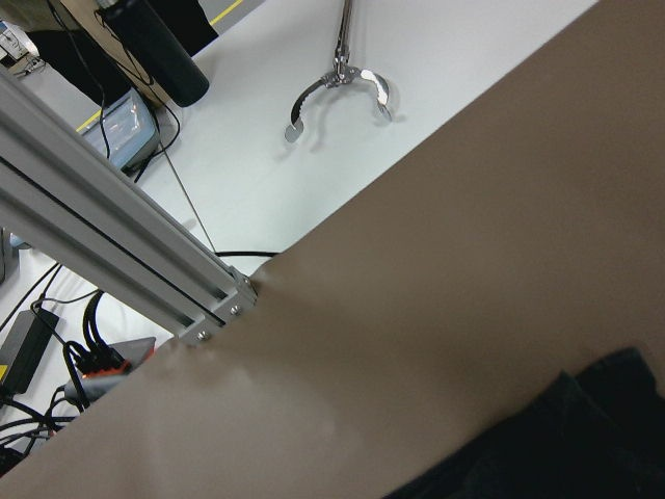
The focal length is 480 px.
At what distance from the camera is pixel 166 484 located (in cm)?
34.7

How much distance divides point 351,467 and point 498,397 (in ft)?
0.32

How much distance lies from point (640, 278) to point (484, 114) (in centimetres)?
18.8

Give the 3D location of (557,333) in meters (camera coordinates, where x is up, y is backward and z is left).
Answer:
(-0.049, -0.279, -0.130)

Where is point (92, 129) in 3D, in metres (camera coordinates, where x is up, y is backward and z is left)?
(0.211, -0.853, 0.428)

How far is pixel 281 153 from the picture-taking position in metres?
0.63

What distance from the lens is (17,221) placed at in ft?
0.90

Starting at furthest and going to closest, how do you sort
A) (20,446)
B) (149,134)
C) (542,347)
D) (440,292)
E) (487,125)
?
(149,134)
(20,446)
(487,125)
(440,292)
(542,347)

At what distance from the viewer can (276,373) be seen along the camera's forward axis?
0.35 meters

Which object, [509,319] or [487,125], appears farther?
[487,125]

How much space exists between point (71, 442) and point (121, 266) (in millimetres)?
213

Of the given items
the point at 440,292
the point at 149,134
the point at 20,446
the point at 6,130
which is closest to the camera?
the point at 6,130

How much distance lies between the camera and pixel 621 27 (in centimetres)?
38.6

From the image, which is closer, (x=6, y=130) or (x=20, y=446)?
(x=6, y=130)

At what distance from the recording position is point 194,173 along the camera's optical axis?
2.300ft

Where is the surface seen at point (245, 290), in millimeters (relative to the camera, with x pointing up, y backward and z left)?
(-34, -383, 70)

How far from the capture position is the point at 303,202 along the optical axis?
55.4 cm

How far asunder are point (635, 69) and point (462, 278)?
20.9cm

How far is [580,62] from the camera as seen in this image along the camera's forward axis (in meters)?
0.39

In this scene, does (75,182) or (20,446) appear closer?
(75,182)

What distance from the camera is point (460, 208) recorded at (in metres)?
0.36

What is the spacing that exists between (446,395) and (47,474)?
360mm

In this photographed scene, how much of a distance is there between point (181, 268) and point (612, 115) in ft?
1.07
